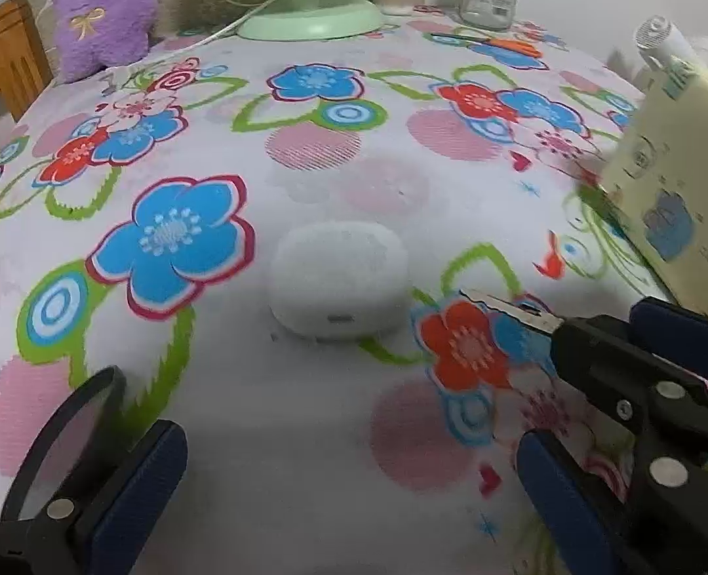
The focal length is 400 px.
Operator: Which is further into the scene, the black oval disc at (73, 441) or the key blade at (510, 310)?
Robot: the key blade
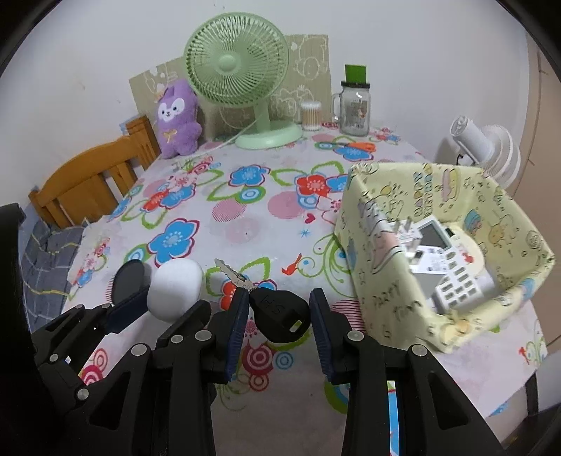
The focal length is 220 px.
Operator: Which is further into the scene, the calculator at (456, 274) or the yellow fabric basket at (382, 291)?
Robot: the calculator
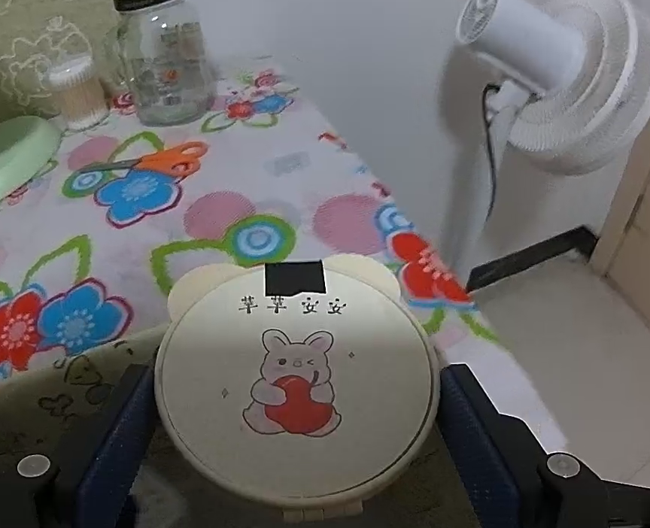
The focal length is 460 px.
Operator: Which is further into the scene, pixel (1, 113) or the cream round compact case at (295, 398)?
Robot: pixel (1, 113)
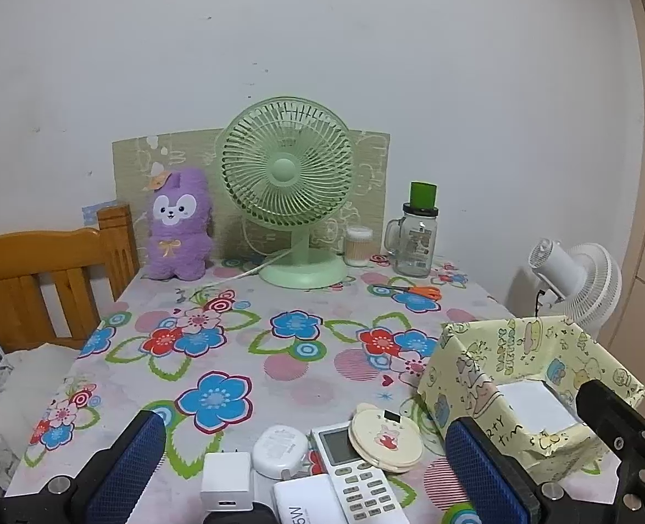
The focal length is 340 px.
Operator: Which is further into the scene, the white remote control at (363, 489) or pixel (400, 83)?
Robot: pixel (400, 83)
